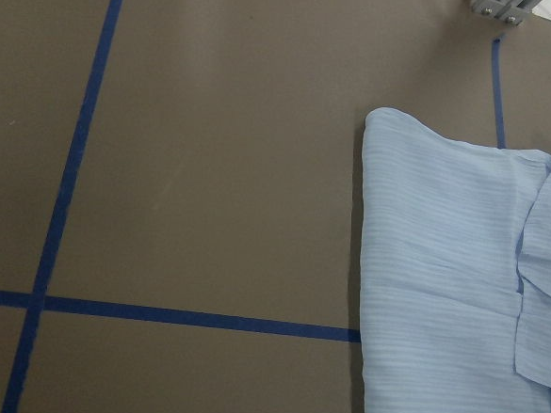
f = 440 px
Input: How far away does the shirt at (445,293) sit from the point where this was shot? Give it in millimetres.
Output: 353 millimetres.
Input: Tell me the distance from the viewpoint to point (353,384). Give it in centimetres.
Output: 32.3 centimetres.
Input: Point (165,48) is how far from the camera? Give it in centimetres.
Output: 36.5 centimetres.
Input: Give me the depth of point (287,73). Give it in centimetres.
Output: 38.7 centimetres.
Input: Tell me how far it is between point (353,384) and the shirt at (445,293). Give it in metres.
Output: 0.105 metres.
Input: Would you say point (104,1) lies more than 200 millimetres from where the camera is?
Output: Yes.
